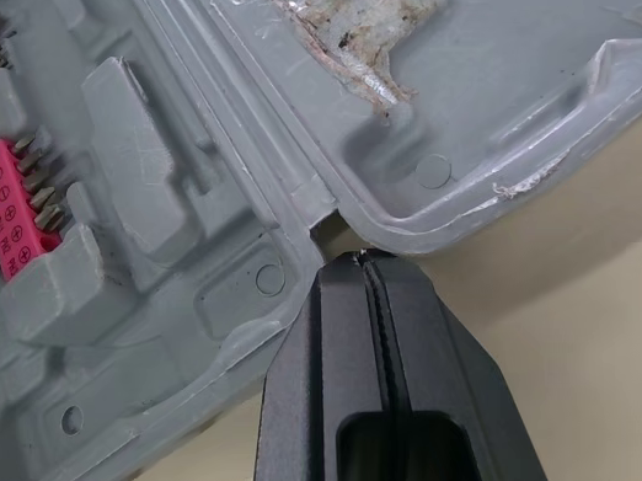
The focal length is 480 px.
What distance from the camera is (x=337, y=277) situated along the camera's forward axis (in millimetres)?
82

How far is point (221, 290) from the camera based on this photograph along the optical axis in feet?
0.412

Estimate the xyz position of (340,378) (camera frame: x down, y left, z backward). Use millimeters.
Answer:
(17, -2, -62)

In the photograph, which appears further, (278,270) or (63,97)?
(63,97)

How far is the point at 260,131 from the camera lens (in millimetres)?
108

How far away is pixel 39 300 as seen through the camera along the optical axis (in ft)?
0.426

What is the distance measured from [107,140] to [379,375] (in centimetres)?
10.7

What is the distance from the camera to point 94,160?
5.91 inches

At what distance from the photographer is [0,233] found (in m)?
0.140

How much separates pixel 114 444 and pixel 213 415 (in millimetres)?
23

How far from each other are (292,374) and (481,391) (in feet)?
0.081

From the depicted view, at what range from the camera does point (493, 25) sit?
0.111m

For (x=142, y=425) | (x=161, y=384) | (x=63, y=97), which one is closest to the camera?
(x=142, y=425)

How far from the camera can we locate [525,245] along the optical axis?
0.101 m

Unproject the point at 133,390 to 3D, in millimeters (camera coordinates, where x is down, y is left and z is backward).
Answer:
(40, 50, -130)

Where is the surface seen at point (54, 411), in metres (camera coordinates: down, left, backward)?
(0.048, 0.075, -0.137)

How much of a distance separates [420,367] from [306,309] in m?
0.020

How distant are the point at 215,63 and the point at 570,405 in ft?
0.353

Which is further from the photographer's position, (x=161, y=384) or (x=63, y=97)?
(x=63, y=97)

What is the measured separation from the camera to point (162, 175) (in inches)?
4.94

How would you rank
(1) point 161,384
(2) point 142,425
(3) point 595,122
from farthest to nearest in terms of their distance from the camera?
(1) point 161,384 → (2) point 142,425 → (3) point 595,122

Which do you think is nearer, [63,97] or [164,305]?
[164,305]

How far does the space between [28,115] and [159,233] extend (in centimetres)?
7.4
